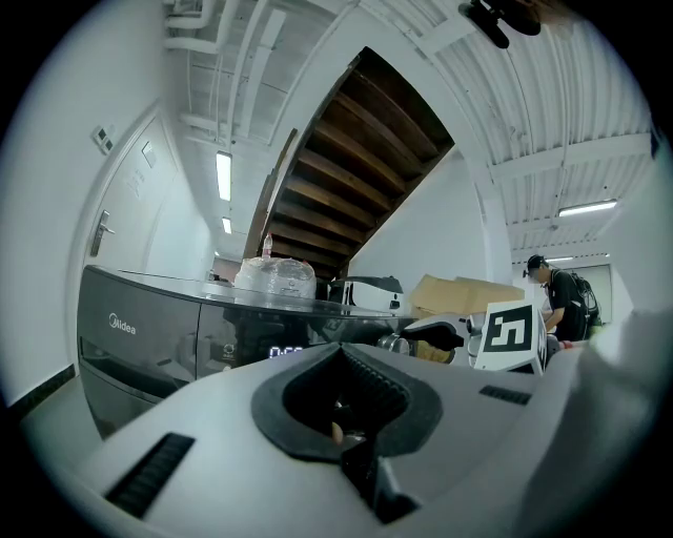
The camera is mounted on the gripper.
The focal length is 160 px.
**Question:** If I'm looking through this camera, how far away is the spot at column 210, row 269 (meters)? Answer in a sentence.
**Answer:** Judging by eye, the spot at column 210, row 269 is 3.88m from the camera.

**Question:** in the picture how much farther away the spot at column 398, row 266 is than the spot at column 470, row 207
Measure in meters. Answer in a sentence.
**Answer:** The spot at column 398, row 266 is more remote from the camera than the spot at column 470, row 207 by 0.56m.

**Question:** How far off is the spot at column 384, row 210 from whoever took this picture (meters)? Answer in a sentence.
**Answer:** From the viewpoint of this photo, the spot at column 384, row 210 is 1.79m away.

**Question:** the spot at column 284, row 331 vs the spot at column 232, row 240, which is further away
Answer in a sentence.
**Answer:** When the spot at column 284, row 331 and the spot at column 232, row 240 are compared by camera distance, the farther is the spot at column 232, row 240.

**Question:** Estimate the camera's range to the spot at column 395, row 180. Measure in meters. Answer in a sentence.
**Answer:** The distance between the lens and the spot at column 395, row 180 is 1.50m.

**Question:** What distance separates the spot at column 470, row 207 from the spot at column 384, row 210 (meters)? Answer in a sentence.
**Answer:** Measured point to point, the spot at column 470, row 207 and the spot at column 384, row 210 are 0.92m apart.

